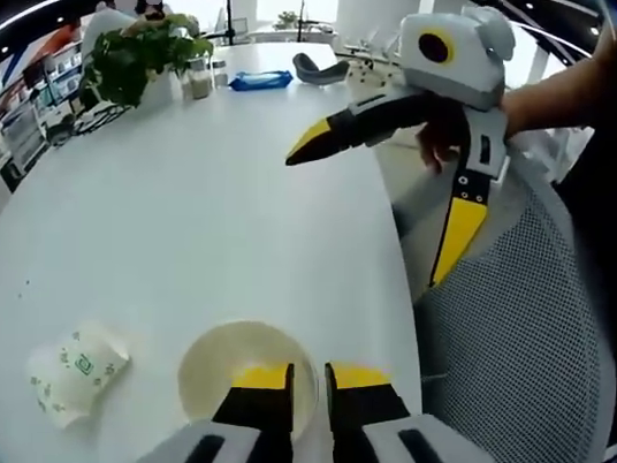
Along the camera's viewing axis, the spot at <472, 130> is 5.1 inches out.
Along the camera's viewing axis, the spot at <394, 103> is 6.8 inches out.
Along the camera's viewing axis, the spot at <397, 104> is 6.8 inches out.
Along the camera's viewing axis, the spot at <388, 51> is 120.3 inches out.
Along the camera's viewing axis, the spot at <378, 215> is 12.2 inches out.
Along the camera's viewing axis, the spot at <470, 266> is 9.3 inches out.
